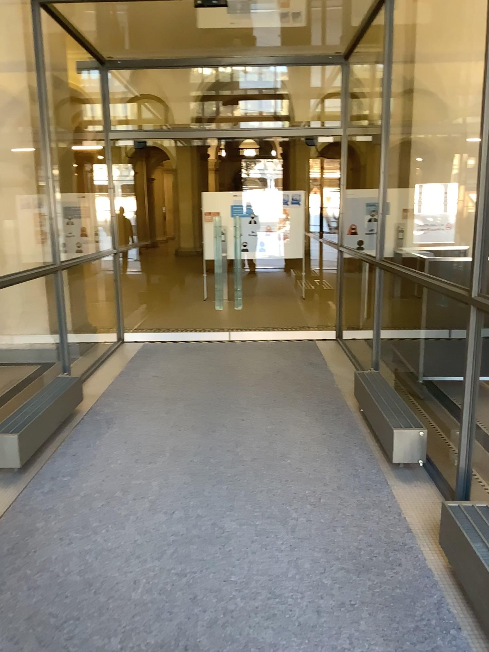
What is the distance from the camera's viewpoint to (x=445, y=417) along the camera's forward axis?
10.9ft

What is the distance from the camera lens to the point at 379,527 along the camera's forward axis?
267 cm

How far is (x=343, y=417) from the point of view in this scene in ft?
13.5

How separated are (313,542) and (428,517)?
63 cm

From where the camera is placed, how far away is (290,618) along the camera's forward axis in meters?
2.10

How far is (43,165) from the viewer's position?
449 centimetres

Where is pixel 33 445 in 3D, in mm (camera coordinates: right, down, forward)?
(-1332, 804, 3420)

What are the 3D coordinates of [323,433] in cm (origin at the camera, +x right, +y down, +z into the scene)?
(57, 81, 384)

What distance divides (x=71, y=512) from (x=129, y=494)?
33cm

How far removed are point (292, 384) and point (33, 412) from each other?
7.43ft

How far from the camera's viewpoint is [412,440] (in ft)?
10.4

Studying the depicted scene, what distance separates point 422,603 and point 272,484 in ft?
3.71

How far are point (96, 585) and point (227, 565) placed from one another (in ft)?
1.84

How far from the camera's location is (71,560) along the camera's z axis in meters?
2.46

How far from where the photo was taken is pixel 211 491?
3.06 meters

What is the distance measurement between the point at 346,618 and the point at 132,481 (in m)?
1.52

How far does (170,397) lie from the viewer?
4.59 m

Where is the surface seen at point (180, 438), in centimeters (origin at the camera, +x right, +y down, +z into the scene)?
(-44, 84, 379)
